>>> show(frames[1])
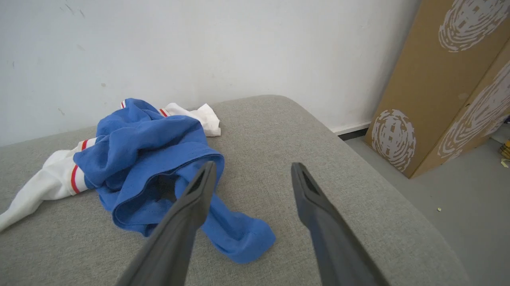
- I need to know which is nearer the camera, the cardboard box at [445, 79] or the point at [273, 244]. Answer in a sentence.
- Of the cardboard box at [445, 79] and the point at [273, 244], the one in front from the camera's view is the point at [273, 244].
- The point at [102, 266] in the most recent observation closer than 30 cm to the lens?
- Yep.
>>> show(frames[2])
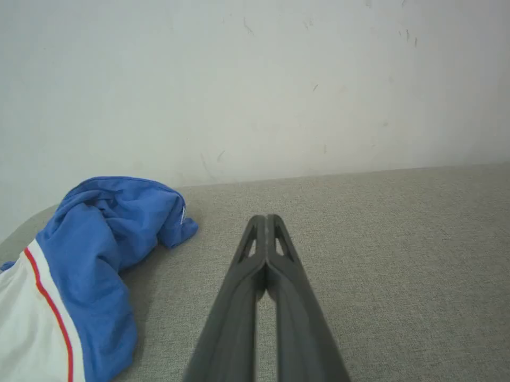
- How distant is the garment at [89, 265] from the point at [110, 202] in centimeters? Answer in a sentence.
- The garment at [89, 265] lies at a distance from the point at [110, 202] of about 11.6 cm.
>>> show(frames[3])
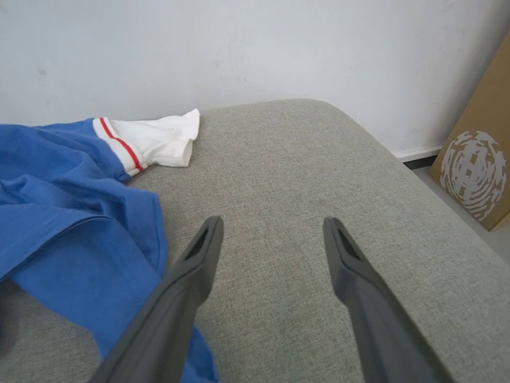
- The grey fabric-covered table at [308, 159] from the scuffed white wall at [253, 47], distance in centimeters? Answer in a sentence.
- From the grey fabric-covered table at [308, 159] to the scuffed white wall at [253, 47] it is 27.1 cm.
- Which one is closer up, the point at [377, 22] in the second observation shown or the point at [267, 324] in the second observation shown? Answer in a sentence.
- Comparing the point at [377, 22] in the second observation shown and the point at [267, 324] in the second observation shown, the smaller distance from the camera belongs to the point at [267, 324] in the second observation shown.
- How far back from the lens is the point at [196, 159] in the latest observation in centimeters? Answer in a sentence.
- Relative to the camera, the point at [196, 159] in the latest observation sits at a depth of 29.0 cm.
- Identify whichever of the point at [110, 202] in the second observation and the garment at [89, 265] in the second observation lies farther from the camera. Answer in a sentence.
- Ranking the point at [110, 202] in the second observation and the garment at [89, 265] in the second observation by depth, the farther comes out as the point at [110, 202] in the second observation.
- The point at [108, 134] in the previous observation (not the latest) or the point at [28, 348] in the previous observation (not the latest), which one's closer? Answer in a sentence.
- From the camera's viewpoint, the closer of the point at [28, 348] in the previous observation (not the latest) and the point at [108, 134] in the previous observation (not the latest) is the point at [28, 348] in the previous observation (not the latest).
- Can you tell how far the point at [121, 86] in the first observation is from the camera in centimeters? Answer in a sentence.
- The z-distance from the camera to the point at [121, 86] in the first observation is 48.6 cm.
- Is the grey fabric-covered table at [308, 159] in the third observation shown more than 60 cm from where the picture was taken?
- Nope.
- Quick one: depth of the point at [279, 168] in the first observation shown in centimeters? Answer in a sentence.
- The camera is separated from the point at [279, 168] in the first observation shown by 28.1 cm.
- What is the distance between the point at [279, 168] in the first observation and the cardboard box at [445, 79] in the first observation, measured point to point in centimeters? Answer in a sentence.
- Going straight from the point at [279, 168] in the first observation to the cardboard box at [445, 79] in the first observation covers 57.1 cm.
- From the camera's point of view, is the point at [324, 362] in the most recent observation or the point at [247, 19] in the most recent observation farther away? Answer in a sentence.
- Looking at the point at [247, 19] in the most recent observation and the point at [324, 362] in the most recent observation, the one further back is the point at [247, 19] in the most recent observation.
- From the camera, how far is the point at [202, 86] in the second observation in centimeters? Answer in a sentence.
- The point at [202, 86] in the second observation sits 48.8 cm from the camera.
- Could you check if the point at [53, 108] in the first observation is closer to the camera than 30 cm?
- Nope.
